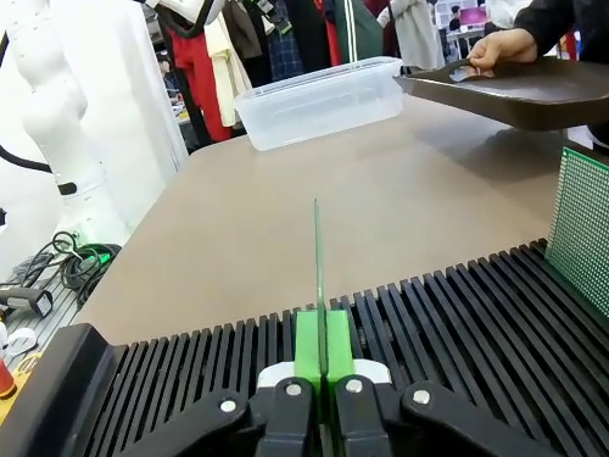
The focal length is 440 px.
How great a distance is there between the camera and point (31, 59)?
741 mm

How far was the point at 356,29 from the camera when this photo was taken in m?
1.746

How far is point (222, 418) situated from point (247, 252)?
1.042 feet

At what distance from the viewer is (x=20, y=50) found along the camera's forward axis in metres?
0.727

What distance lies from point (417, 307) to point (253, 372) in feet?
0.331

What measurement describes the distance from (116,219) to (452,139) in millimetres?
716

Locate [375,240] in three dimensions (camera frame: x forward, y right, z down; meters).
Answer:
(0.362, 0.059, 0.010)

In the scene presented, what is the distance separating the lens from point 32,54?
2.418 ft

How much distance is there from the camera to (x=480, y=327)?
0.223 metres

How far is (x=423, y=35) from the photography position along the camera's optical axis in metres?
2.983

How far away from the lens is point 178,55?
2017 mm

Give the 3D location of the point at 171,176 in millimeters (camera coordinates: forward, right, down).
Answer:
(2061, -647, -251)

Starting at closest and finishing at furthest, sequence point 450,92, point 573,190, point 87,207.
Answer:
point 573,190 < point 450,92 < point 87,207

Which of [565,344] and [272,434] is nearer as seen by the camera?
[272,434]

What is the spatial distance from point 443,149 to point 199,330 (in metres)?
0.399

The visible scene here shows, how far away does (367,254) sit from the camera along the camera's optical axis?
345 millimetres

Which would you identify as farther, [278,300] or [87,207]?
[87,207]

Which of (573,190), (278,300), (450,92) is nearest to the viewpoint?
(573,190)

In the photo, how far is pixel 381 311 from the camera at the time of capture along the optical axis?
26.2 centimetres

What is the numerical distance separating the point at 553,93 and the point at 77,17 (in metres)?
1.914

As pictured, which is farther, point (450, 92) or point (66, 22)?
point (66, 22)

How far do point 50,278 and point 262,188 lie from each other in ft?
1.755

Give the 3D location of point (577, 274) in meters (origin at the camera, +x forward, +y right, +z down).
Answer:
(0.218, 0.156, 0.028)
